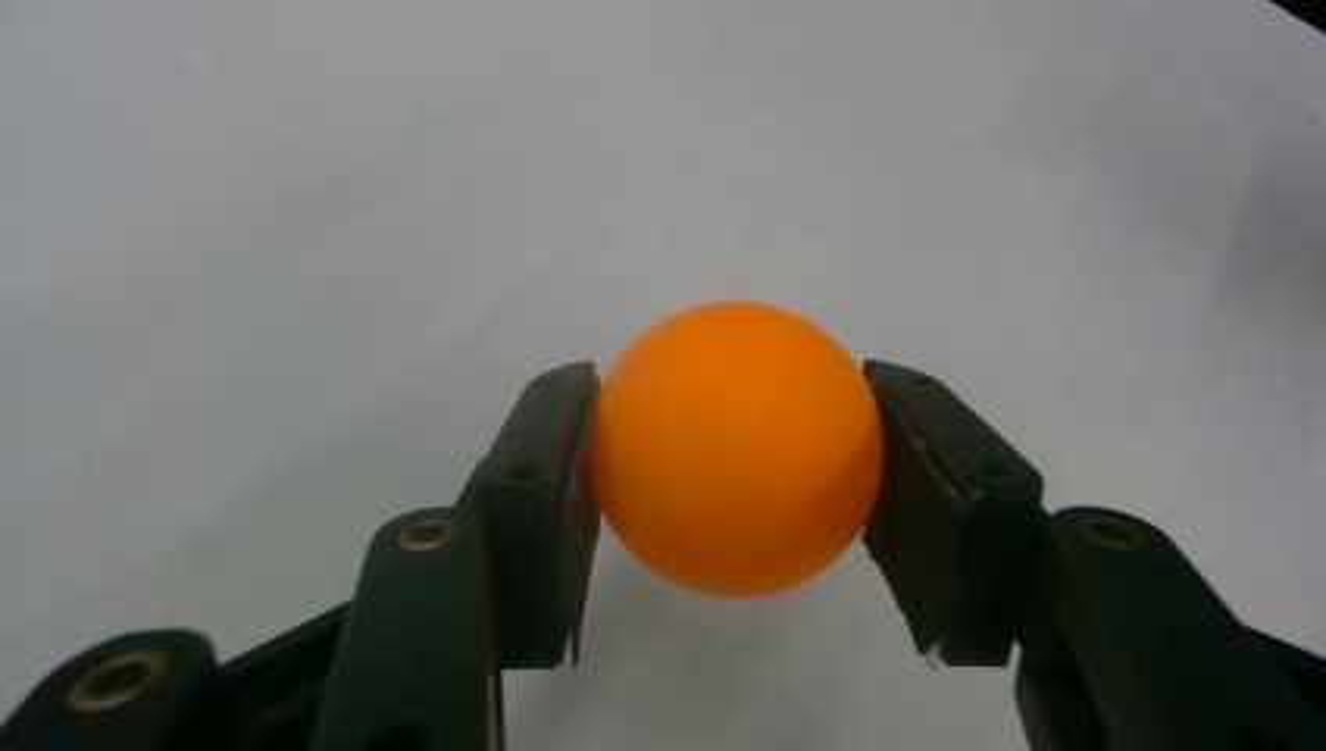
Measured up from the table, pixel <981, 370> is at 0cm.
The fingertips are 5cm off the table.
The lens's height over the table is 15cm.
